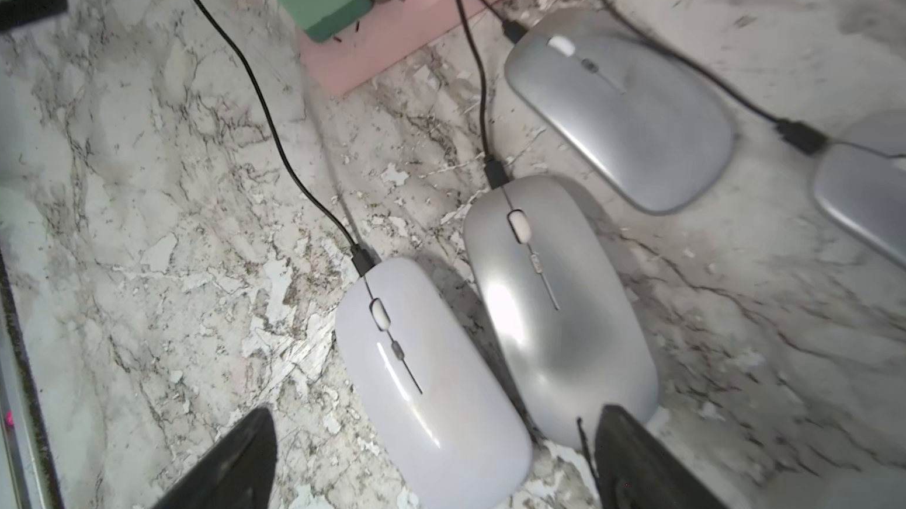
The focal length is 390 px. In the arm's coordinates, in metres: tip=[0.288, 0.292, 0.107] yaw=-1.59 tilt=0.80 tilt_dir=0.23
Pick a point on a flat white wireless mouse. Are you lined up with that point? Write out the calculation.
Flat white wireless mouse: pixel (431, 389)
Spot straight below the gripper: (470, 395)
Error right in the image: about -0.016 m
Error up in the image: about 0.002 m
Image right, in the arm's axes = (cos(yaw), sin(yaw)) = (cos(-1.59), sin(-1.59)) = (-0.019, -1.000)
Image up, in the arm's axes = (-sin(yaw), cos(yaw)) = (1.000, -0.019)
Move = error right * image right + error up * image up = -0.016 * (-0.019, -1.000) + 0.002 * (1.000, -0.019) = (0.002, 0.016) m
Goal = tip + move = (0.288, 0.292) + (0.002, 0.016) = (0.290, 0.308) m
Length of the move = sqrt(0.002^2 + 0.016^2) = 0.016 m
Lined up (within 0.02 m)? 0.016 < 0.02, so yes
